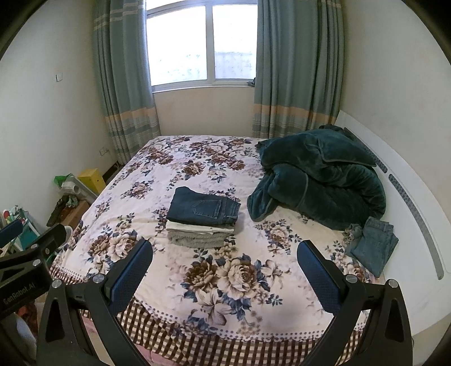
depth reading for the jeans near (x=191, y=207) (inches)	30.7
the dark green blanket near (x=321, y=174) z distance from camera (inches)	32.9
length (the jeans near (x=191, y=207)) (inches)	12.5
